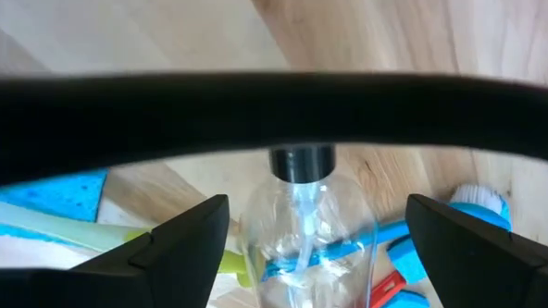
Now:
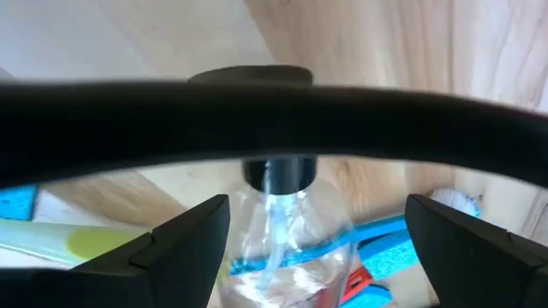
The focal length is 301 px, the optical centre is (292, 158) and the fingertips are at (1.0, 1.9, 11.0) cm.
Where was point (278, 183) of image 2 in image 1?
[301, 172]
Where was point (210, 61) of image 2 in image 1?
[230, 65]
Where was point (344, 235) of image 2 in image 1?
[367, 227]
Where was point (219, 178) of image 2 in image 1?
[251, 181]
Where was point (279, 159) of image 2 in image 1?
[299, 149]
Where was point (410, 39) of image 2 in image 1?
[412, 40]
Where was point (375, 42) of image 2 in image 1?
[380, 46]
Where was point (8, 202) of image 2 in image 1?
[81, 204]
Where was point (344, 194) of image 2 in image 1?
[368, 192]
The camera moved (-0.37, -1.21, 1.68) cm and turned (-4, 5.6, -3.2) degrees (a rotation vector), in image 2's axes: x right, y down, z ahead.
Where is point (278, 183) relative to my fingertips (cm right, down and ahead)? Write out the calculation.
Match in image 1: (301, 172)
Lens distortion: small
Corrected for the turn = (301, 172) rotated by (4, -5.6, 3.2) degrees = (271, 151)
Shift in y = 151 − 183 = -32 px
Pixels from centre = 151 − 158 = -7 px
Depth = (focal length × move down − pixels from centre × move ahead) ÷ shift = (301 × (-1.21) − (-7) × 1.68) ÷ (-32) = (-364.21 − (-11.76)) ÷ (-32) = -352.45 ÷ (-32) = 11.0 cm
Right of the camera = (x − centre x) × depth ÷ focal length = (278 − 292) × 11.0 ÷ 301 = -0.5 cm
Down from the camera = (y − centre y) × depth ÷ focal length = (183 − 158) × 11.0 ÷ 301 = 0.9 cm
From the fingertips = (right, down, depth) − fingertips = (-0.5, 0.9, 11.0) − (1.0, 1.9, 11.0) = (-1.5, -1.0, 0.0) cm
If I closed now, would that point be between the fingertips? yes
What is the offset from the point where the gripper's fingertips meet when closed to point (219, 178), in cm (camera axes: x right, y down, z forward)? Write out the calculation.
Match in image 1: (251, 181)
Lens distortion: small
Corrected for the turn = (251, 181) rotated by (4, -5.6, 3.2) degrees = (220, 157)
Shift in y = 157 − 178 = -21 px
Pixels from centre = 157 − 158 = -1 px
Depth = (focal length × move down − pixels from centre × move ahead) ÷ shift = (301 × (-1.21) − (-1) × 1.68) ÷ (-21) = (-364.21 − (-1.68)) ÷ (-21) = -362.53 ÷ (-21) = 17.3 cm
Right of the camera = (x − centre x) × depth ÷ focal length = (219 − 292) × 17.3 ÷ 301 = -4.2 cm
Down from the camera = (y − centre y) × depth ÷ focal length = (178 − 158) × 17.3 ÷ 301 = 1.1 cm
From the fingertips = (right, down, depth) − fingertips = (-4.2, 1.1, 17.3) − (1.0, 1.9, 11.0) = (-5.2, -0.8, 6.3) cm
If I closed now, would that point be between the fingertips? no
